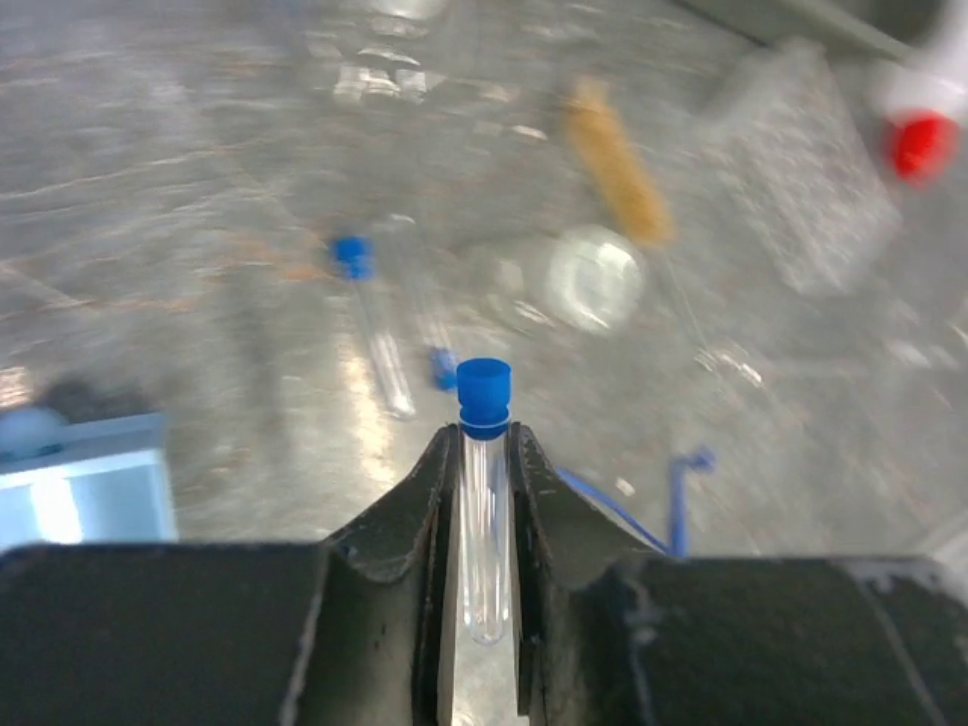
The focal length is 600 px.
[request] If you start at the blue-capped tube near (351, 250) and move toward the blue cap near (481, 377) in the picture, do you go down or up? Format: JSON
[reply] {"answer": "down"}
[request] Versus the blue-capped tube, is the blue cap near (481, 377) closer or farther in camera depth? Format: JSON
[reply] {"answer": "closer"}
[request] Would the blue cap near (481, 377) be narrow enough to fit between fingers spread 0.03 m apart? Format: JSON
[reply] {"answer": true}
